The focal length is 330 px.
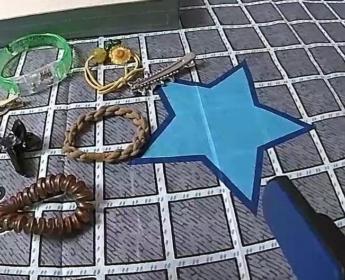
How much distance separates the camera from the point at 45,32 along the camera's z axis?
0.934 feet

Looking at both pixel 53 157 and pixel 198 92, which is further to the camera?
pixel 198 92

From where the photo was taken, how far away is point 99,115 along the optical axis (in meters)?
0.235

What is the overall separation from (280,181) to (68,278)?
0.128 metres

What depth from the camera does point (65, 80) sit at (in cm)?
26.3

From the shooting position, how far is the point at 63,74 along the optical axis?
0.262 meters

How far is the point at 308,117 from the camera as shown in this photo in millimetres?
241

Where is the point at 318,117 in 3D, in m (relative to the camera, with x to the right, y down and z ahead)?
(0.116, -0.014, 0.241)

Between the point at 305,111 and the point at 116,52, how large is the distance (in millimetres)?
168

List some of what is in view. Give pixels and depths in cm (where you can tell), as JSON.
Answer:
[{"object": "grey tray", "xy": [47, 28], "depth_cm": 28.1}, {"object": "metal clip", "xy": [164, 73], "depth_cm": 26.6}, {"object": "braided tan bracelet", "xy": [106, 134]}, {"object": "brown coil hair tie", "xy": [45, 205]}, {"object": "blue star", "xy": [217, 129], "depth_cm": 23.4}, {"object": "green bangle", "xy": [32, 62]}]

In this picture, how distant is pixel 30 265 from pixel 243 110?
183 millimetres

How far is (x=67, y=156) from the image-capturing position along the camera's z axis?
21.7 centimetres

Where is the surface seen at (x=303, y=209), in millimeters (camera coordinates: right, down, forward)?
(40, 22, 92)

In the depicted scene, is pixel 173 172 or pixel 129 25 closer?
pixel 173 172

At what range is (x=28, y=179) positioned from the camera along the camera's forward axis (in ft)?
0.672

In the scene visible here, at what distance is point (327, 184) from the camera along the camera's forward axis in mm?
205

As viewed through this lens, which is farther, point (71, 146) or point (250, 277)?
point (71, 146)

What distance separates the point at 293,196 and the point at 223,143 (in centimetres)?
12.9
